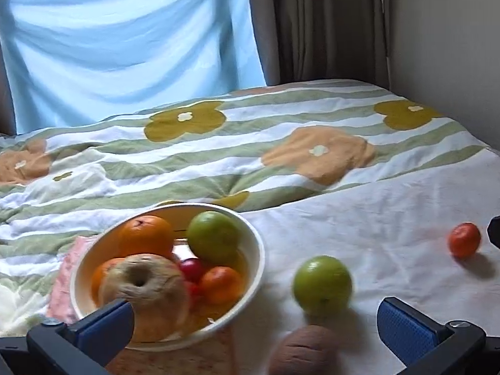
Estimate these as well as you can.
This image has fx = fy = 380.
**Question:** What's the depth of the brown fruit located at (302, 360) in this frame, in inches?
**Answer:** 10.2 in

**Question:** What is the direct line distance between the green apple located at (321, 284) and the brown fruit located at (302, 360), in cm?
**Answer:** 7.2 cm

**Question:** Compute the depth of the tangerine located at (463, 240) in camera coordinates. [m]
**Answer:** 0.354 m

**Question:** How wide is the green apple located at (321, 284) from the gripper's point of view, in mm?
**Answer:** 51 mm

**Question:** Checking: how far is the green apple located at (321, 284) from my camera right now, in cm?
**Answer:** 30.9 cm

